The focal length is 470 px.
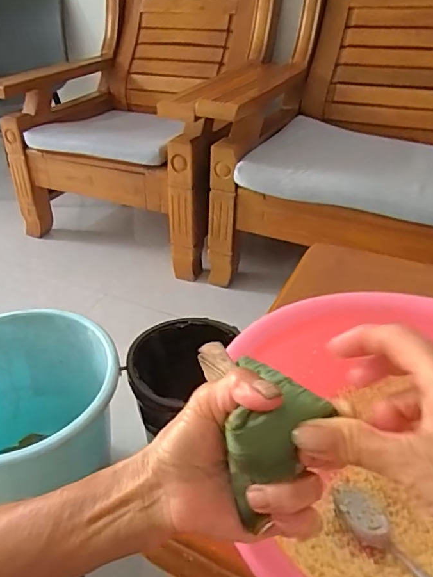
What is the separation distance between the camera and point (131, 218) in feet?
6.865

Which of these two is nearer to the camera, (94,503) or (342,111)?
(94,503)

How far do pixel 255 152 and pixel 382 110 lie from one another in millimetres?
442

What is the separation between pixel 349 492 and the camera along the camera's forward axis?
44.9cm

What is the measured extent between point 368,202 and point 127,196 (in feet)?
2.446

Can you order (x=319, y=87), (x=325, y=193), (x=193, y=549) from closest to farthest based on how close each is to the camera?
(x=193, y=549) → (x=325, y=193) → (x=319, y=87)

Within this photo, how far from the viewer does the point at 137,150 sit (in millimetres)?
1413

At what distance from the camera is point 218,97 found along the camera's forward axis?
1231 millimetres

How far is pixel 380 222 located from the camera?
46.28 inches

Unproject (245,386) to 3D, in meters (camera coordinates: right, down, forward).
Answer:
(0.013, 0.050, 0.255)

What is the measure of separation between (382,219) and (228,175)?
413 mm

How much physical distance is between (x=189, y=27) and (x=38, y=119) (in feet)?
2.253

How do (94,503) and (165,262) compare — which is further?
(165,262)

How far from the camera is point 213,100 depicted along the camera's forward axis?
46.79 inches

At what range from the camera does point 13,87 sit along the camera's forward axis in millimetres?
1514

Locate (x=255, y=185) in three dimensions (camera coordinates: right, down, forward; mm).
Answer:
(96, -285, 1275)

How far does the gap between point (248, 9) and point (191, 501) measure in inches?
68.37

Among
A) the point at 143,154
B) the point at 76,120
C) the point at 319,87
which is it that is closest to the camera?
the point at 143,154

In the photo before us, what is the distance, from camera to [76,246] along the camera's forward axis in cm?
174.6

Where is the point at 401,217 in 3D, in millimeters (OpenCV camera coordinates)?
(421, -173, 1142)

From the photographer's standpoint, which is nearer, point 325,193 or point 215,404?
point 215,404

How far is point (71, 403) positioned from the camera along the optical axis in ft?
3.349
